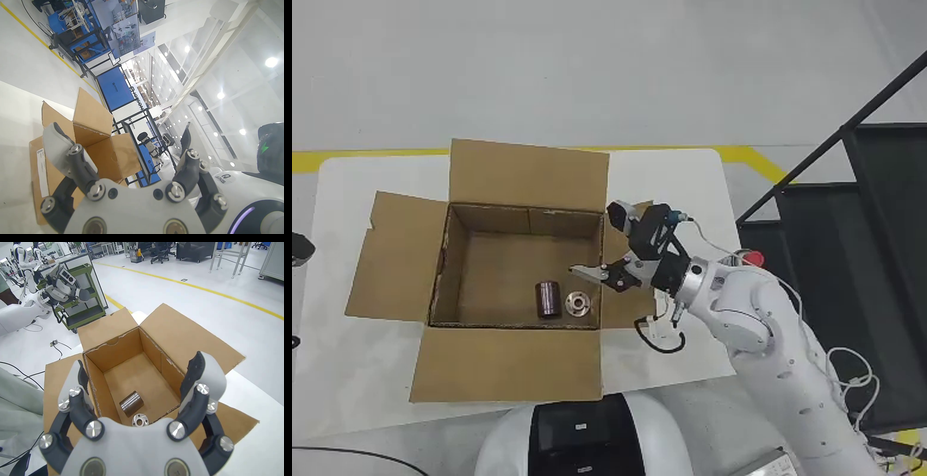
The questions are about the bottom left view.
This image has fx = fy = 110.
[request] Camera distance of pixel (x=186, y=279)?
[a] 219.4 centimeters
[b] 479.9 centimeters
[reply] a
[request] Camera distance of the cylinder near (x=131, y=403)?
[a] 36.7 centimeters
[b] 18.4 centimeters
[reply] a
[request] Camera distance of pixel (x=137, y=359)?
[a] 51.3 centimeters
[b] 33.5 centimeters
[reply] a
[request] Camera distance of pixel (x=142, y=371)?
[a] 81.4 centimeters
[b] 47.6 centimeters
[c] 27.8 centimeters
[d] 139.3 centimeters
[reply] b
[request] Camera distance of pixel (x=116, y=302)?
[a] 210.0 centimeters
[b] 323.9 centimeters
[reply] a
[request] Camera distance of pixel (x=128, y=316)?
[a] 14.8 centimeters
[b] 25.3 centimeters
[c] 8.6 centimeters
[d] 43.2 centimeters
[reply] d
